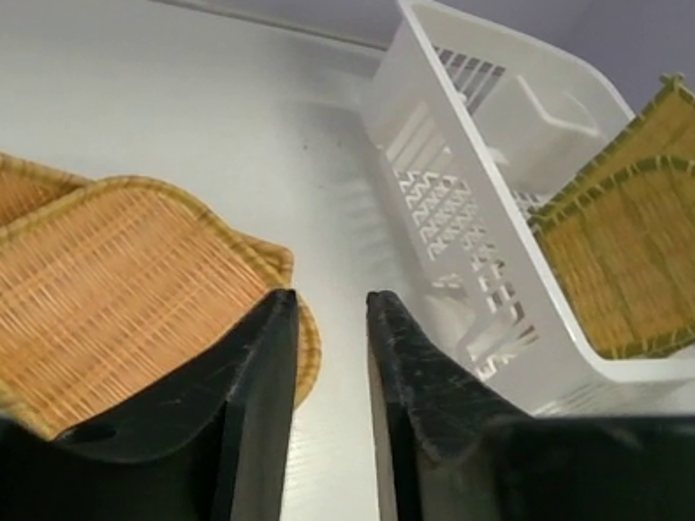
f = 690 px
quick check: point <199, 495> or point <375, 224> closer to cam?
Point <199, 495>

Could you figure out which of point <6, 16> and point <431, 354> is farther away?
Point <6, 16>

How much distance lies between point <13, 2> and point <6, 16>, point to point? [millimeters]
23 millimeters

